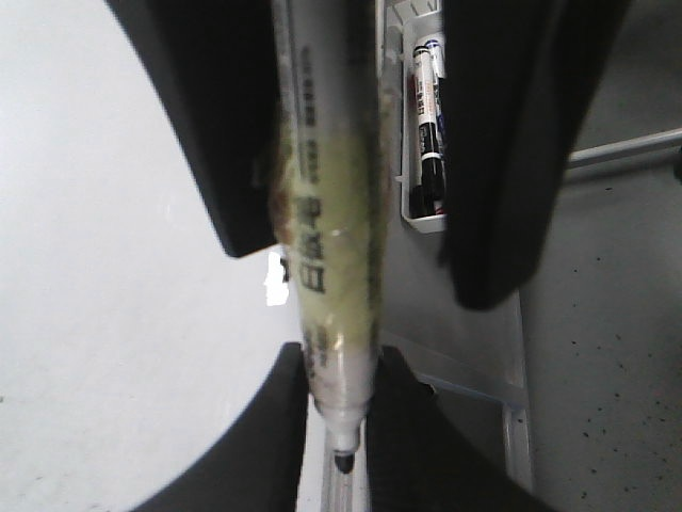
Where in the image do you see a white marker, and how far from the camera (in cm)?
(x=336, y=268), 9 cm

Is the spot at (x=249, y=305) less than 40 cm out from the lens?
Yes.

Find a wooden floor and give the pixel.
No wooden floor in this image.

